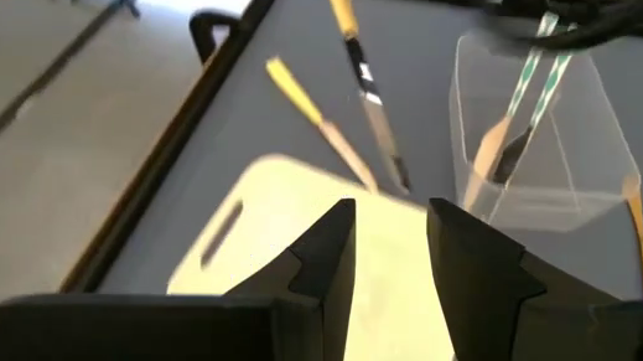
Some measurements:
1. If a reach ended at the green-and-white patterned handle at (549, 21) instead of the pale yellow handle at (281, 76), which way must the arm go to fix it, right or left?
left
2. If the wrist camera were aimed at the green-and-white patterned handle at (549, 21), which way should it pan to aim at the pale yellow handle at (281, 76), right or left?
left
